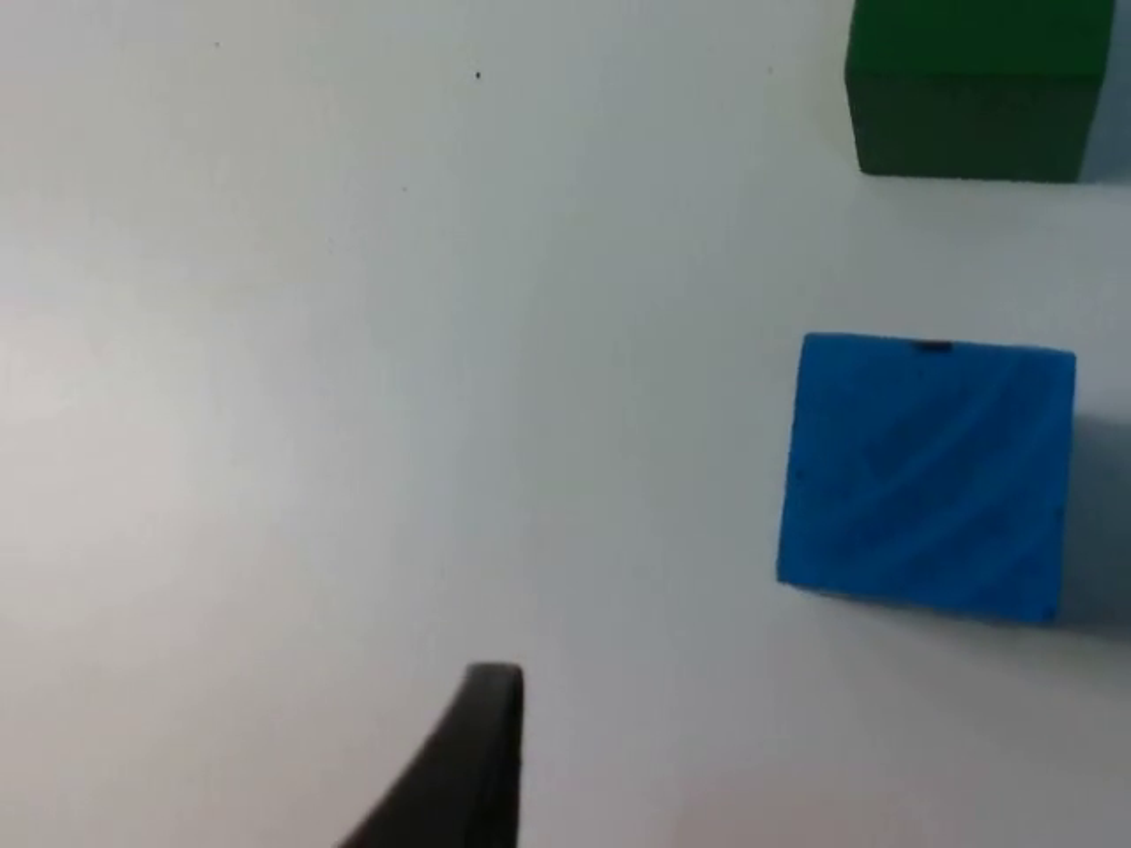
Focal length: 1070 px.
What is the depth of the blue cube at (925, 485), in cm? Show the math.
True size ≈ 5.0 cm
Endpoints: (916, 607), (937, 341)
Apparent size = √((937 − 916)² + (607 − 341)²) = 267 px
Depth = focal length × true size / apparent size = 1070 × 5.0 / 267 = 20.0 cm
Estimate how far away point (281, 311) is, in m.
0.33
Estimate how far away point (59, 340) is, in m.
0.35
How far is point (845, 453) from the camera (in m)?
0.21
